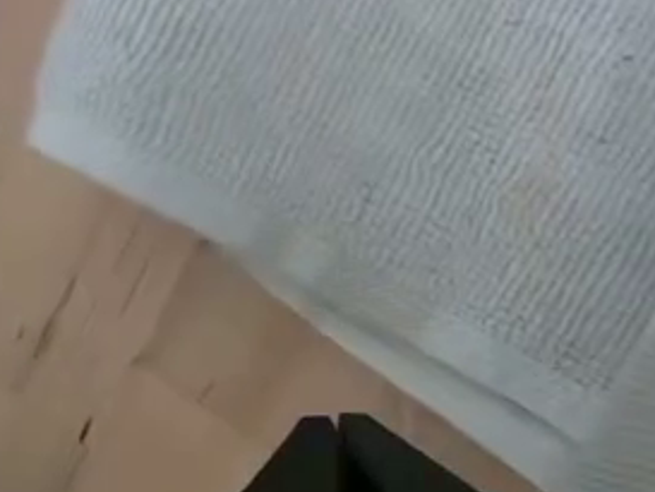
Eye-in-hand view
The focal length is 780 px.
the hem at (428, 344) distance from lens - 13.1 cm
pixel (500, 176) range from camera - 12.9 cm
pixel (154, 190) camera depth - 12.1 cm
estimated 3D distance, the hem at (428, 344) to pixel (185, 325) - 4.6 cm
